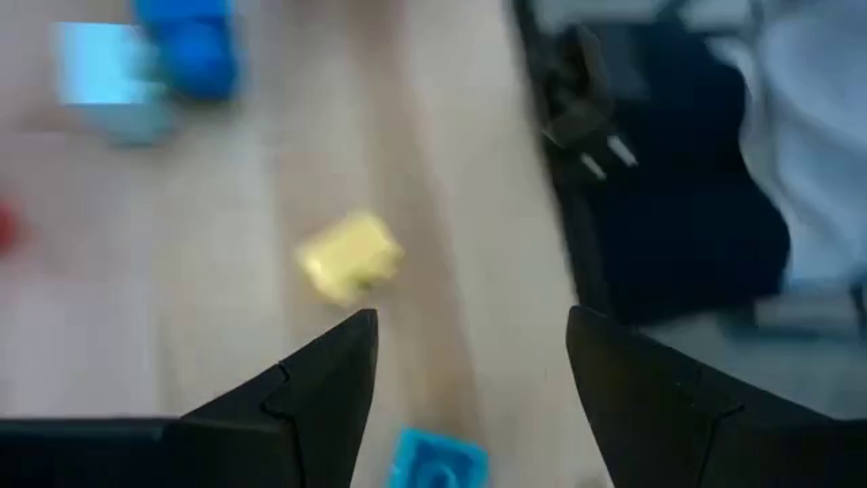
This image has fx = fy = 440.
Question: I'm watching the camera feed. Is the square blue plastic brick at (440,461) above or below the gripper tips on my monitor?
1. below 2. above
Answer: 1

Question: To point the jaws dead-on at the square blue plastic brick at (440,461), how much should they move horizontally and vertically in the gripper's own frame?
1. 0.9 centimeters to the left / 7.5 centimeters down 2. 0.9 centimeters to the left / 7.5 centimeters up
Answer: 1

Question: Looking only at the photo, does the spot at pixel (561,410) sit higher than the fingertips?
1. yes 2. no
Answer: 2

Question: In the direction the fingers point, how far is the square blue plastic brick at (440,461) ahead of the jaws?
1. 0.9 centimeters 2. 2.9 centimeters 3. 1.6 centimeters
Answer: 2

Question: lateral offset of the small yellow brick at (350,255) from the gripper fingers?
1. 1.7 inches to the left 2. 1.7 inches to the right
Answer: 1

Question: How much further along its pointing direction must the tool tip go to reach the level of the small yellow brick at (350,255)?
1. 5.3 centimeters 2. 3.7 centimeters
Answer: 1

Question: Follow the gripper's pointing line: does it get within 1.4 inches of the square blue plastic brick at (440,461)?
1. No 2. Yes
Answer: 1

